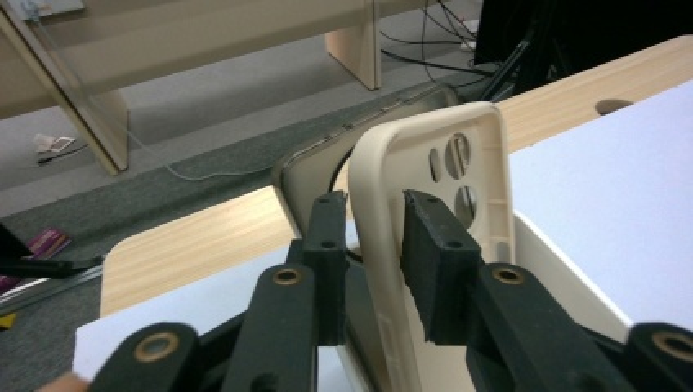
What depth would a depth sensor at the camera report for the spot at pixel (121, 41), in millimetres? approximately 1218mm
Judging from the image, how far is the spot at pixel (429, 204) from the spot at pixel (469, 289), in millimetres? approximately 26mm
The spot at pixel (628, 53) or the spot at pixel (469, 289), which one's closer? the spot at pixel (469, 289)
which is deeper the spot at pixel (33, 280) or the spot at pixel (337, 41) the spot at pixel (337, 41)
For this image, determine the depth of the spot at pixel (381, 226). (in millimetres) approximately 93mm
